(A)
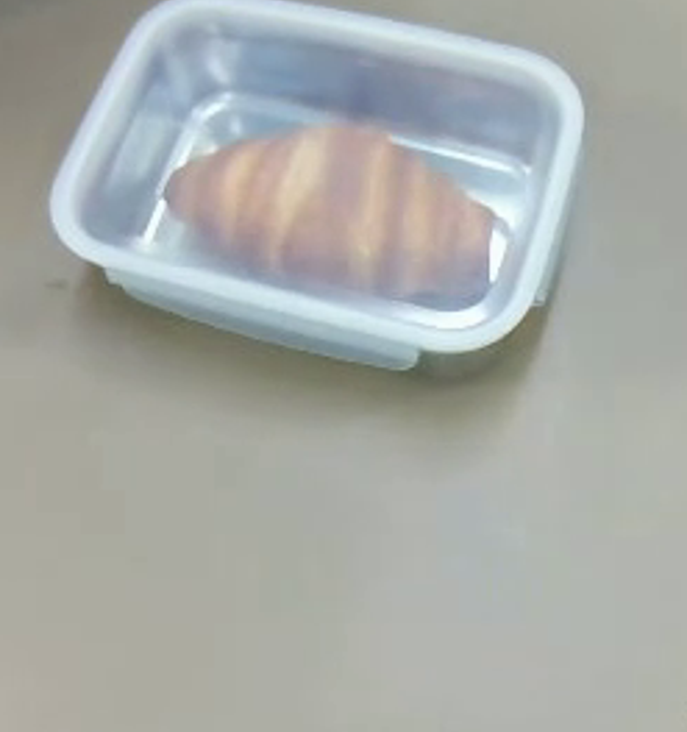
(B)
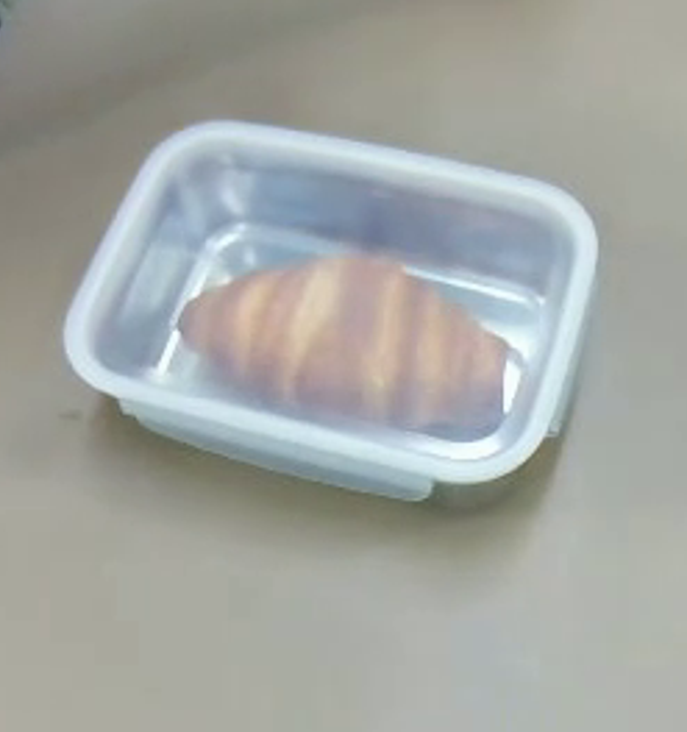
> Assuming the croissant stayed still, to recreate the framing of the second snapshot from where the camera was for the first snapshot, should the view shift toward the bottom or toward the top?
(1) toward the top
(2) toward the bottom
(1) toward the top
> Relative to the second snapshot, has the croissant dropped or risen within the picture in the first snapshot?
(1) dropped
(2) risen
(2) risen
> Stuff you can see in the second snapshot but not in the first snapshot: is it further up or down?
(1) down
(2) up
(2) up
